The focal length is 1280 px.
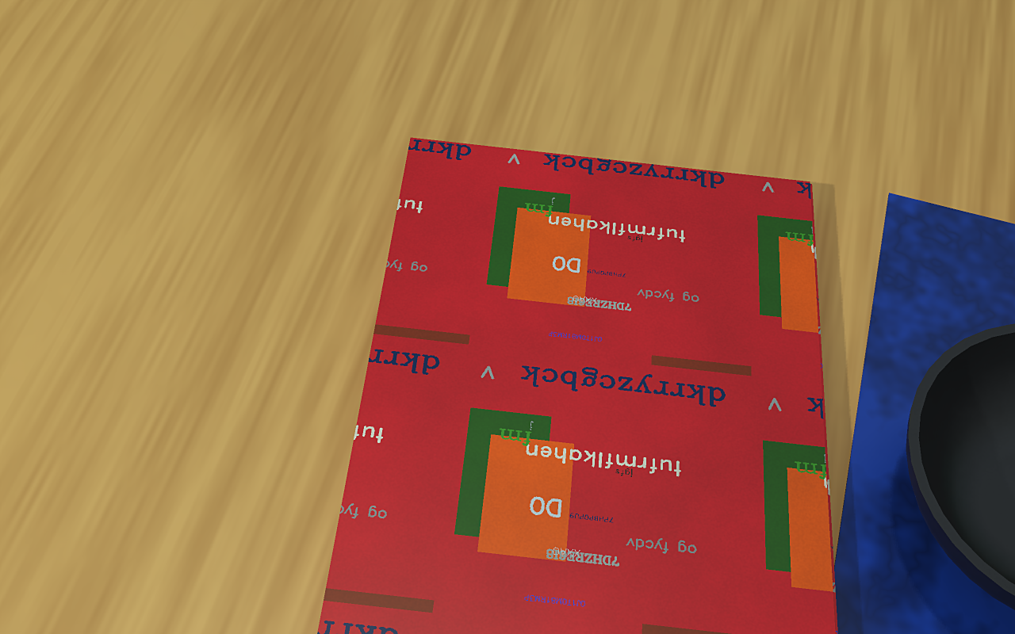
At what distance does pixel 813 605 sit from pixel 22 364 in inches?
9.70

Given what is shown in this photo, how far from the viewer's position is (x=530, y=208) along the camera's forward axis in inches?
16.94

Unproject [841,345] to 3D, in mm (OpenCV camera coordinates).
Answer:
(109, 9, 418)

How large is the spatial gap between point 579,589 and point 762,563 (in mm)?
53

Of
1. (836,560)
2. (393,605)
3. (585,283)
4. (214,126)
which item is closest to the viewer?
(393,605)

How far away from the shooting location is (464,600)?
1.145 ft

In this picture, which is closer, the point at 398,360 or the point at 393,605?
the point at 393,605

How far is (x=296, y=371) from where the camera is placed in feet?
1.311

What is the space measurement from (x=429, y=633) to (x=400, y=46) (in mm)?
236

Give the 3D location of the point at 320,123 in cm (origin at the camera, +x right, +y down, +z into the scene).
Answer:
(-6.7, -7.0, 46.0)

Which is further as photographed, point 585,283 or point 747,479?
point 585,283

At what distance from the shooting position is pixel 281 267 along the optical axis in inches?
16.62

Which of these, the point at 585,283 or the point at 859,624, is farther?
the point at 585,283

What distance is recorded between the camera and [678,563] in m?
0.359

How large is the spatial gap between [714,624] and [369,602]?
0.309ft

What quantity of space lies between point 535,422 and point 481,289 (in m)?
0.051

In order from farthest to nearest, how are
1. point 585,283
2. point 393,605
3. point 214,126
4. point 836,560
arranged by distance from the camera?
point 214,126 > point 585,283 > point 836,560 > point 393,605

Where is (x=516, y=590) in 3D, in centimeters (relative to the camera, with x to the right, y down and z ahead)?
(0.2, 7.5, 35.1)

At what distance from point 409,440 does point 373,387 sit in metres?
0.021

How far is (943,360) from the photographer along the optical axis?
1.235ft

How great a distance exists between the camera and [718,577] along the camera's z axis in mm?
357

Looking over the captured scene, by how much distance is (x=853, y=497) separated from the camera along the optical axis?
1.262ft

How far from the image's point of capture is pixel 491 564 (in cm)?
35.5
